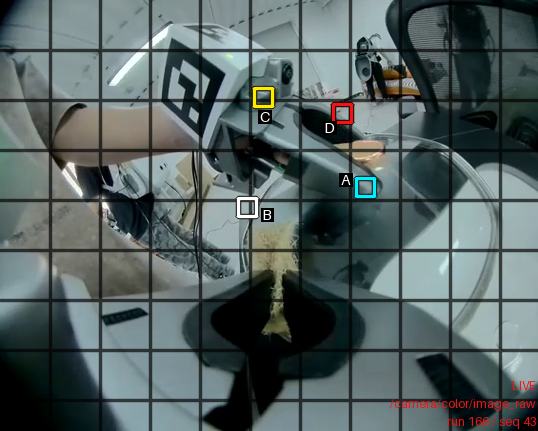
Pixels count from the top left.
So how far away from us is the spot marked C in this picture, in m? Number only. 0.09
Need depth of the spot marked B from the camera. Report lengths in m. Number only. 1.89
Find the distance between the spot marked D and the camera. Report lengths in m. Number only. 2.42
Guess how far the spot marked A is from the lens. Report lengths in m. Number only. 0.09
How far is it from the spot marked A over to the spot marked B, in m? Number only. 1.83
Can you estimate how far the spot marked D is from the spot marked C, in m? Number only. 3.53
